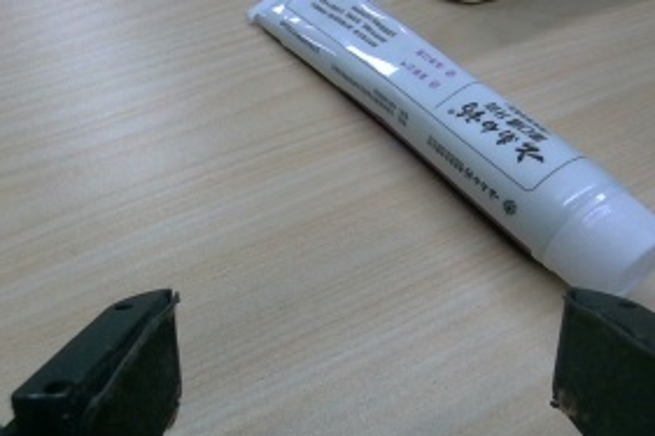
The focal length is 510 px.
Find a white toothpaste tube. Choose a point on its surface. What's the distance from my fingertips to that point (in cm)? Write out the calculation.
Where the fingertips would meet: at (371, 313), depth ~ 11.4 cm
White toothpaste tube: at (546, 192), depth ~ 13.9 cm
Forward = object depth - fingertip depth = 13.9 - 11.4 = 2.5 cm
Right of the fingertips ~ 5.0 cm
Down from the fingertips ~ -3.2 cm
Straight-line distance = sqrt(forward**2 + right**2 + down**2) = sqrt(2.5**2 + 5.0**2 + (-3.2)**2) = 6.4 cm
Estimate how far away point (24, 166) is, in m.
0.179
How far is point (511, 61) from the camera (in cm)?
21.9
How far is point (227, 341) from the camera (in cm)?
13.9
